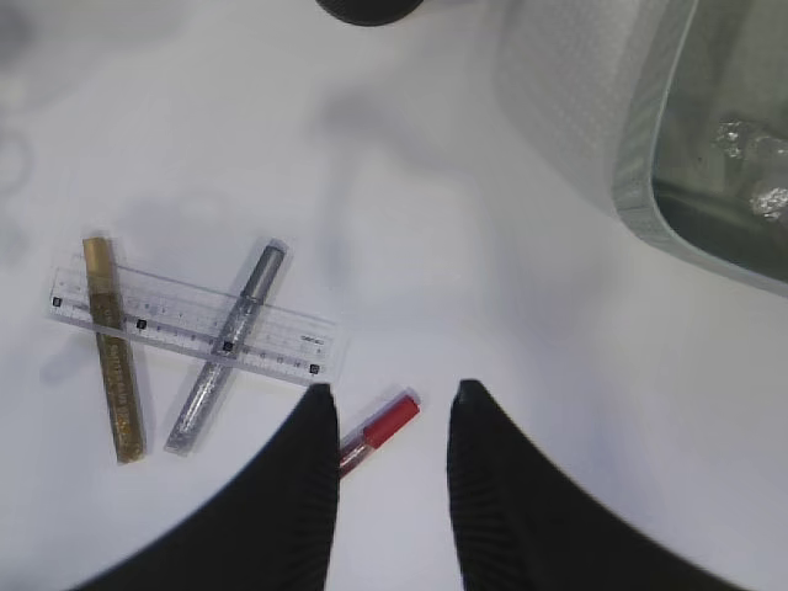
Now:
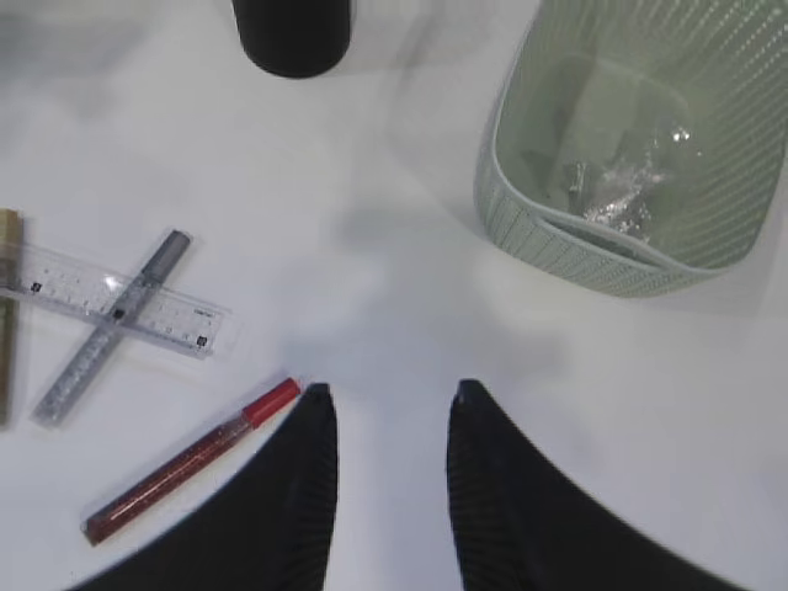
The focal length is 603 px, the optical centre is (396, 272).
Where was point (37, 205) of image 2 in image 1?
[119, 223]
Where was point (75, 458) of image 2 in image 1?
[214, 482]
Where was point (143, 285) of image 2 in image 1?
[244, 311]
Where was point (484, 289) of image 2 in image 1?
[615, 286]
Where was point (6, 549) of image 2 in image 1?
hidden
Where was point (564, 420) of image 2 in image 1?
[704, 430]
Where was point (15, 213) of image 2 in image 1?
[102, 241]
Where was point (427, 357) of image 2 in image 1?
[551, 368]
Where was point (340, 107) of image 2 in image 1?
[432, 61]
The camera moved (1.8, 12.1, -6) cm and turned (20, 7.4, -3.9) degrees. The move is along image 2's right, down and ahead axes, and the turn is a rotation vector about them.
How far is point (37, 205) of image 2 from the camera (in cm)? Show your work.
In image 1: (119, 223)
Lens distortion: small
Corrected for the turn = (119, 223) rotated by (-20, -7.4, 3.9) degrees = (5, 418)
Parallax in y = 418 − 205 = 213 px
Pixels from centre = 418 − 272 = 146 px
Depth = (focal length × move down − pixels from centre × move ahead) ÷ parallax = (603 × 12.1 − 146 × (-6)) ÷ 213 = (7296.3 − (-876)) ÷ 213 = 8172.3 ÷ 213 = 38.4 cm
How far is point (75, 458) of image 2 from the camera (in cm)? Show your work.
In image 1: (214, 482)
Lens distortion: small
Corrected for the turn = (214, 482) rotated by (-20, -7.4, 3.9) degrees = (45, 766)
Parallax in y = 766 − 458 = 308 px
Pixels from centre = 766 − 272 = 494 px
Depth = (focal length × move down − pixels from centre × move ahead) ÷ parallax = (603 × 12.1 − 494 × (-6)) ÷ 308 = (7296.3 − (-2964)) ÷ 308 = 10260.3 ÷ 308 = 33.3 cm
